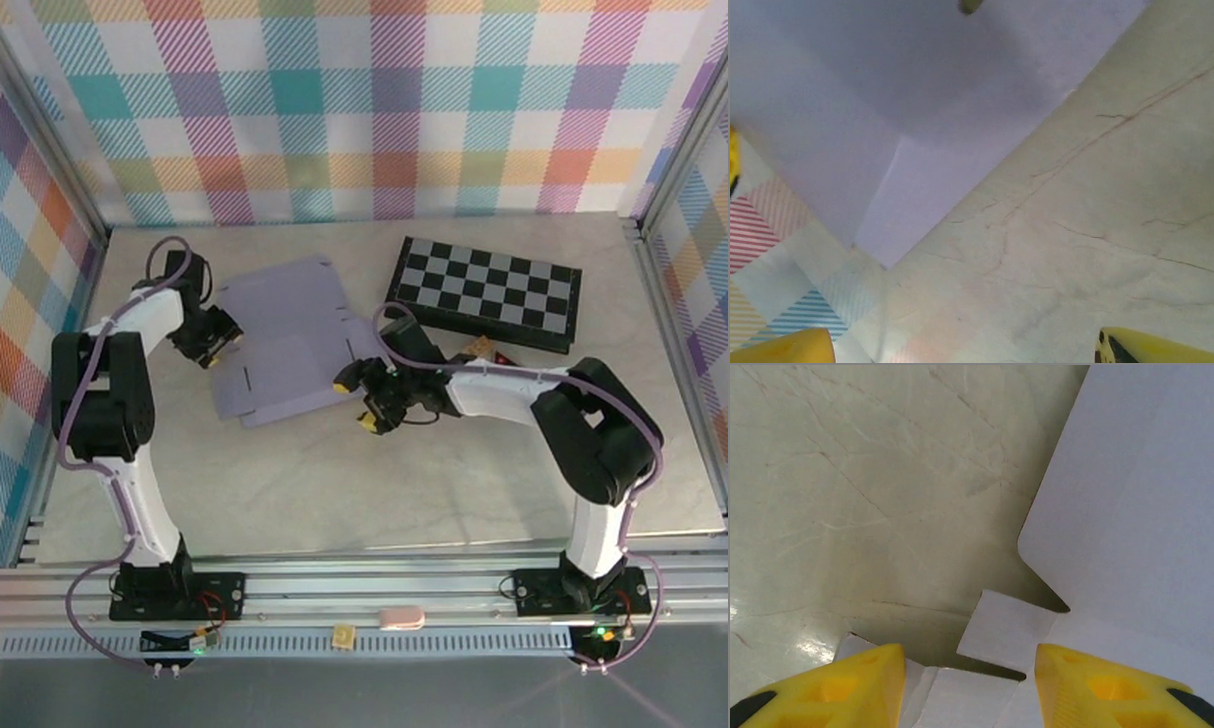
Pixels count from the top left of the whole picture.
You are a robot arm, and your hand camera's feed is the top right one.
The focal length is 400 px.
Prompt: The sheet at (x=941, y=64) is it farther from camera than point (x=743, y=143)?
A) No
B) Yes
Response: A)

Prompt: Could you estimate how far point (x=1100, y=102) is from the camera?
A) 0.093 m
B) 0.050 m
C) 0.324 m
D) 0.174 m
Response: A)

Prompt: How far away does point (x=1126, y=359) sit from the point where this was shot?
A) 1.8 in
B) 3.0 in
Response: B)

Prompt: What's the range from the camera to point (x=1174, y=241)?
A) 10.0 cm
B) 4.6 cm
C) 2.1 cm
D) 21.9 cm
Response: A)

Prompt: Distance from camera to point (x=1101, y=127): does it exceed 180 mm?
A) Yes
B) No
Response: B)

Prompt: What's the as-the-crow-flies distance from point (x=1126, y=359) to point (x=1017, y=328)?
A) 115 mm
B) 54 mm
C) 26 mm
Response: A)

